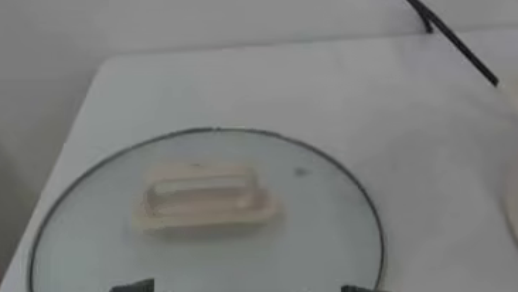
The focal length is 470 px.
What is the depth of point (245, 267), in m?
0.34
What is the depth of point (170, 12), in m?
0.59
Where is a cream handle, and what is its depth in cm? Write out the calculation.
Location: (203, 196)
Edges: (142, 198), (268, 189)
Size in pixels = √((268 - 142)² + (198 - 189)²) = 126 px
True size ≈ 9.4 cm
Depth = focal length · true size / size in pixels = 470 · 9.4 / 126 = 35.1 cm
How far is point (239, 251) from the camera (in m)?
0.35
